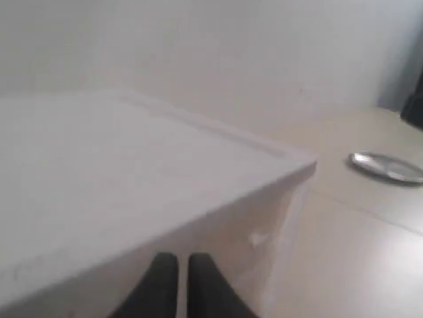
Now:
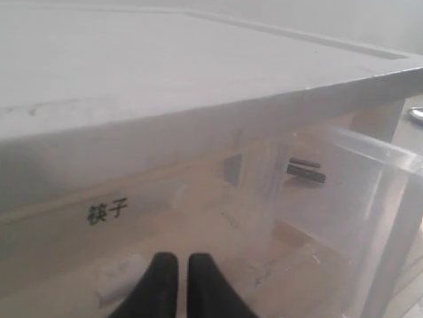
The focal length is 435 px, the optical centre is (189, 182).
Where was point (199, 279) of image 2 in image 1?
on the gripper
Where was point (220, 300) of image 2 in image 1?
on the gripper
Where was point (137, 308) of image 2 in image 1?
on the gripper
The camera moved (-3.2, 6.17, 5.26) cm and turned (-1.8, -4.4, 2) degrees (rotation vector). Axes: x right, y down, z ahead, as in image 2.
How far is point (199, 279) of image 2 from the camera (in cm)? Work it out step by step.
In image 1: it moves with the camera, so can't triangulate
Estimated depth ≈ 9.8 cm
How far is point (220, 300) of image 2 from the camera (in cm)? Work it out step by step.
In image 1: it moves with the camera, so can't triangulate
Estimated depth ≈ 8.7 cm
